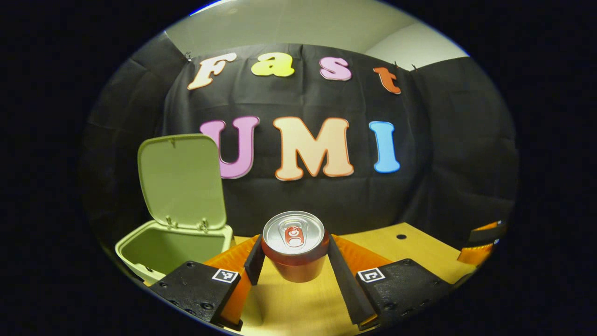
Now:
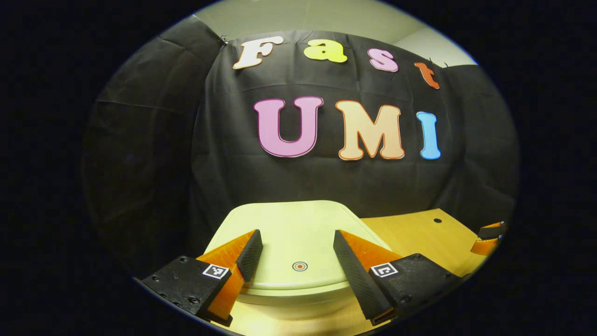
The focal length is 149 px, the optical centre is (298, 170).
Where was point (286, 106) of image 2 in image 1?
[226, 127]
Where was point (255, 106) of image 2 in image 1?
[201, 128]
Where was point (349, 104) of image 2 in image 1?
[288, 121]
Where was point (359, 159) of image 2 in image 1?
[299, 179]
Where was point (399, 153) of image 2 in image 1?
[347, 169]
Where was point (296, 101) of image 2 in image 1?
[235, 122]
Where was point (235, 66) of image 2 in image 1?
[189, 86]
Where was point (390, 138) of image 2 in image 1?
[334, 154]
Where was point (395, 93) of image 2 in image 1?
[345, 104]
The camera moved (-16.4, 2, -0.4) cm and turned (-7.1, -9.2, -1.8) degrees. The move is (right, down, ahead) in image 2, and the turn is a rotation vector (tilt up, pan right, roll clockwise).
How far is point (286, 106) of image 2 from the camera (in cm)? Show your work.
In image 1: (226, 127)
Lens distortion: too large to triangulate
Estimated depth ≈ 59.8 cm
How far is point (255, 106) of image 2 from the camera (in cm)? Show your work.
In image 1: (201, 128)
Lens distortion: too large to triangulate
Estimated depth ≈ 61.2 cm
